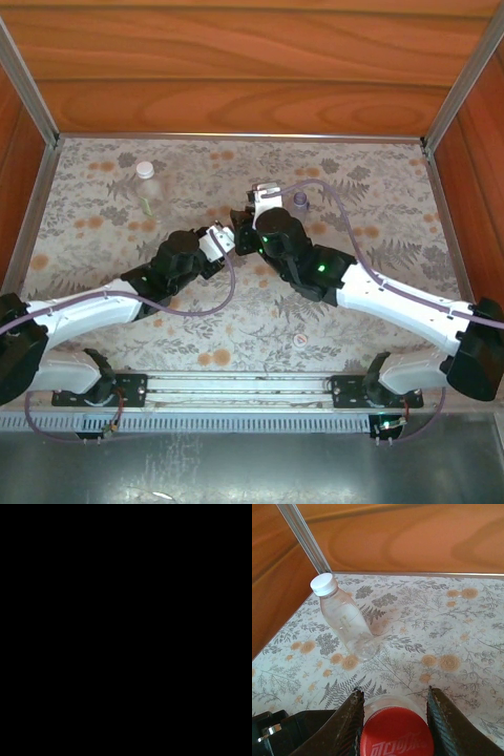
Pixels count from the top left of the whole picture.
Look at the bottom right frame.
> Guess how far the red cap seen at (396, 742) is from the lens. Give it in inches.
3.1 inches.
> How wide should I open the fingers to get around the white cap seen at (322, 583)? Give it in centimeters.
3.9 centimeters.
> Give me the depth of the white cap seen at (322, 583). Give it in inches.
12.4 inches.
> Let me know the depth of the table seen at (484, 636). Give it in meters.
0.411 meters.
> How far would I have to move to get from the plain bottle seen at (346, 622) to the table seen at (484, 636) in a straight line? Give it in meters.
0.273 meters.
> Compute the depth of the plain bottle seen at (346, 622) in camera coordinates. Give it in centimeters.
36.8 centimeters.
